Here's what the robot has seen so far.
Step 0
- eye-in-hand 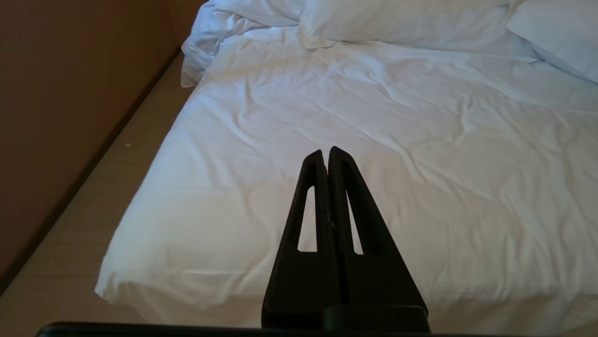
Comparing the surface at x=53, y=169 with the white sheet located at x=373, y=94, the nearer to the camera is the white sheet located at x=373, y=94.
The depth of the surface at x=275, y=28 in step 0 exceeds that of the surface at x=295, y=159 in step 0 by 54.3 centimeters.
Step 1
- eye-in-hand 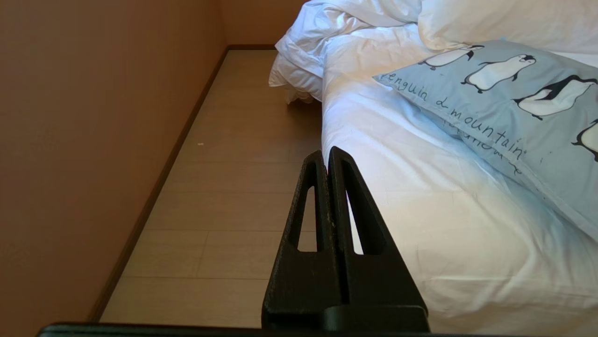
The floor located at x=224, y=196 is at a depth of 135.1 centimeters.
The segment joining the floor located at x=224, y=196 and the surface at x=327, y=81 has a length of 71.4 centimeters.
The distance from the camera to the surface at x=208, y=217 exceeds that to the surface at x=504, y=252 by 80.8 centimeters.
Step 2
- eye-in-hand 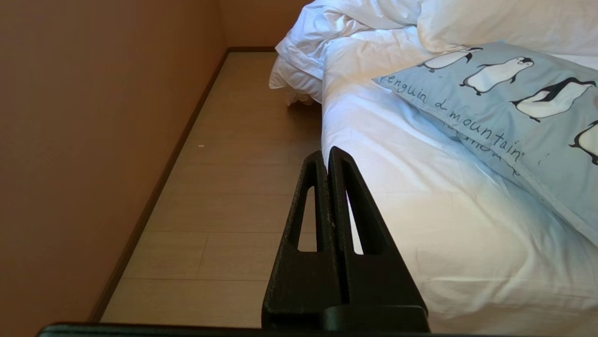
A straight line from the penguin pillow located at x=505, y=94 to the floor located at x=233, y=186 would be 112.2 centimeters long.
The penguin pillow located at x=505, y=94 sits 54.3 centimeters from the camera.
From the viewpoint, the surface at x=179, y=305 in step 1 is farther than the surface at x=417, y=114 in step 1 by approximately 28.6 centimeters.
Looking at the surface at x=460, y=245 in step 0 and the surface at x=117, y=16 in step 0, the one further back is the surface at x=117, y=16 in step 0.
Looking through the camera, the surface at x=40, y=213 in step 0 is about 120.3 centimeters away.
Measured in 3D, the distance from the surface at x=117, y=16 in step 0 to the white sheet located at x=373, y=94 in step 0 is 173.1 centimeters.
